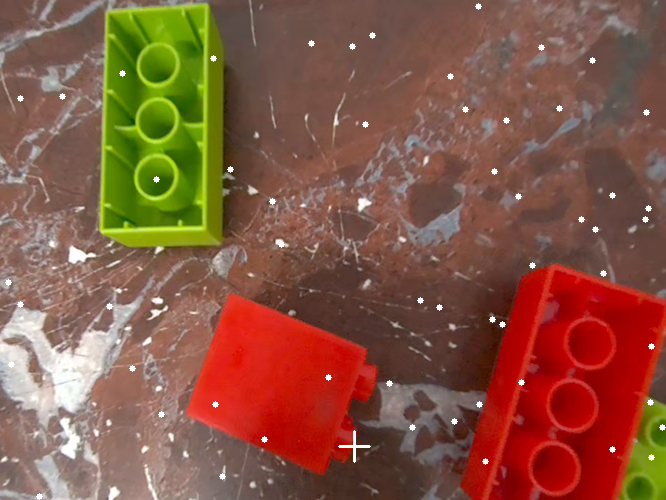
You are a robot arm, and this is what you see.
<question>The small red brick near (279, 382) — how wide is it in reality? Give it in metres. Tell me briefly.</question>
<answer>0.039 m wide.</answer>
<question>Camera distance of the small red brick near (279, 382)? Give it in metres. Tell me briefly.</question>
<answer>Around 0.113 m.</answer>
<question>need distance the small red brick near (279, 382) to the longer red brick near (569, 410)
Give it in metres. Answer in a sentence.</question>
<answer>They're about 0.079 m apart.</answer>
